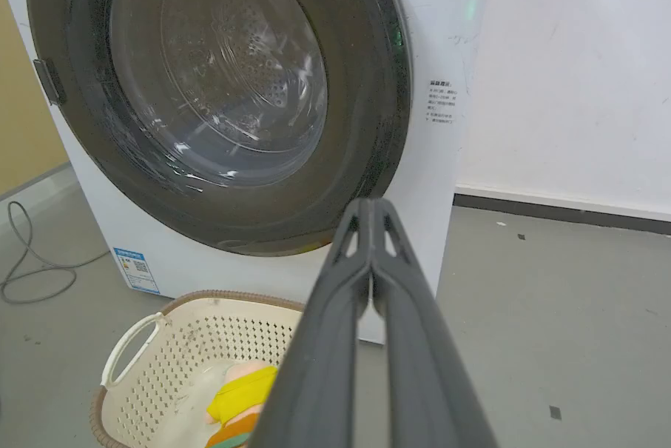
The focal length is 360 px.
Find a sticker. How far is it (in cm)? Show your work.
Pixel: (443, 94)
Edges: (439, 123), (444, 81)
Apparent span = sqrt((444 - 439)^2 + (123 - 81)^2) = 42 px
Physical span ≈ 4.5 cm
Depth = focal length * physical span / apparent span = 360 * 4.5 / 42 = 38.6 cm
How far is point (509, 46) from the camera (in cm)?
78.6
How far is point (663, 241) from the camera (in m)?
0.915
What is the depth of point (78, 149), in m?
0.559
